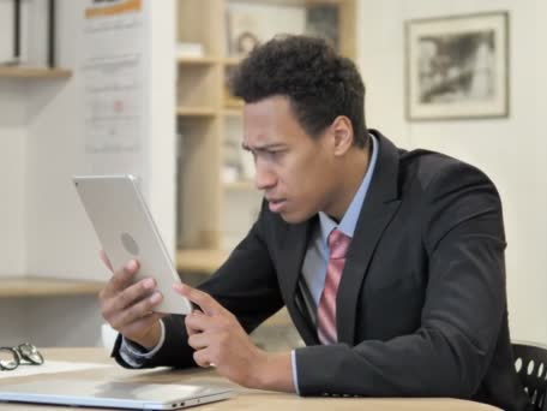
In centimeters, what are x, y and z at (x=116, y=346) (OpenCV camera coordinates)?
(-29, 26, 233)

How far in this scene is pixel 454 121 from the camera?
4.83m

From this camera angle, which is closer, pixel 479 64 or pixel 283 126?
pixel 283 126

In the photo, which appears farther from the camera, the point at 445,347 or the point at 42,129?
the point at 42,129

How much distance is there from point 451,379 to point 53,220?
3158 millimetres

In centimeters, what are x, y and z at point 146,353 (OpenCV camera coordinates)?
(-23, 27, 231)

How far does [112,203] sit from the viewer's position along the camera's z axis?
6.69 feet

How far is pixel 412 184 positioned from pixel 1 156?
10.00 ft

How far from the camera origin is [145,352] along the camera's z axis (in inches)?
91.2

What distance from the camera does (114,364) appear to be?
2446 mm

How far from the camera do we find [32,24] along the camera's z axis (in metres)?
5.00

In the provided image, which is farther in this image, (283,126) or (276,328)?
(276,328)

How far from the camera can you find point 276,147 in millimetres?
2217

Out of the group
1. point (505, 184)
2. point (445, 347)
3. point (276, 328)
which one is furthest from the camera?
point (276, 328)

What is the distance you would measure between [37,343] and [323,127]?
10.0 ft

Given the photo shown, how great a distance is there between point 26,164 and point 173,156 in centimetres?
82

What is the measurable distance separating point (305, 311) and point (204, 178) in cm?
377

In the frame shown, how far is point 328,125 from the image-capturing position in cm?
228

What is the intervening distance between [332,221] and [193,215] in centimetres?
390

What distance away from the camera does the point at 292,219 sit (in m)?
2.28

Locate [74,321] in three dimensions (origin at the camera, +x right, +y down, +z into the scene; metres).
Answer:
(-0.76, 0.44, 4.82)

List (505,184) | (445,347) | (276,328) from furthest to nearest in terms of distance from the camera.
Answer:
(276,328)
(505,184)
(445,347)

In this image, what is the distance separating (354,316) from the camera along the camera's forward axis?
88.5 inches
